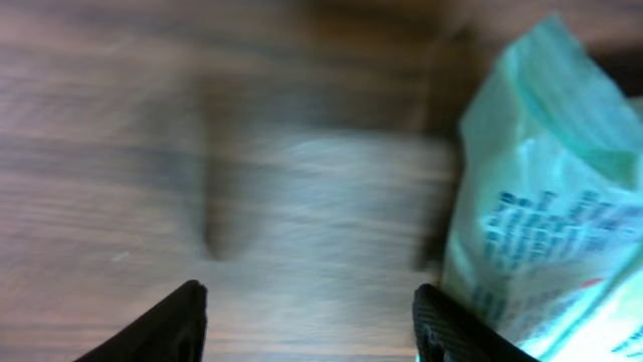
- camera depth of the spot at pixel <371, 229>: 9.2 cm
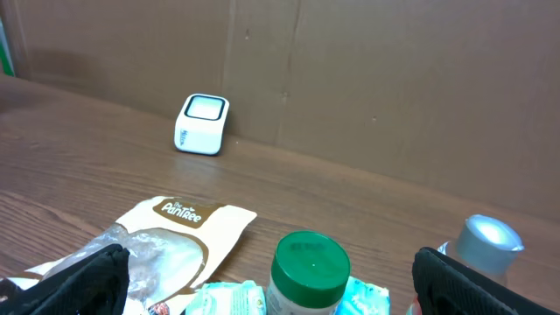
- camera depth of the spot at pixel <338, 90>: 57.1 cm
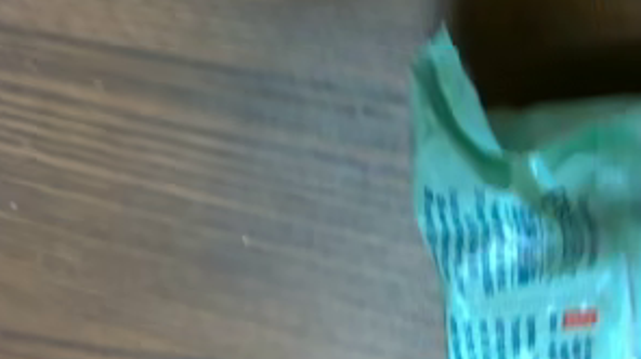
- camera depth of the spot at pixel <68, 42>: 13.3 cm
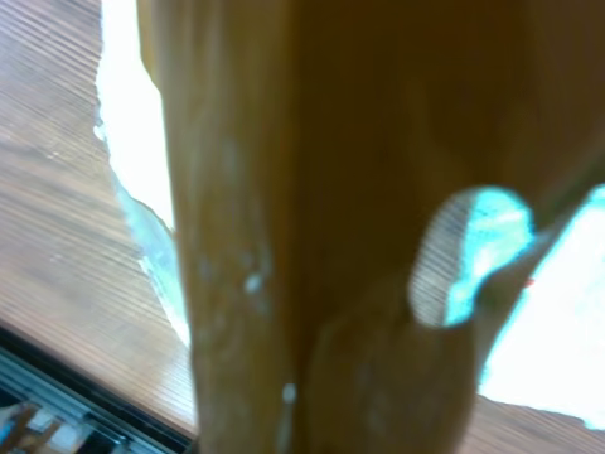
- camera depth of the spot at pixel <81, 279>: 27.2 cm
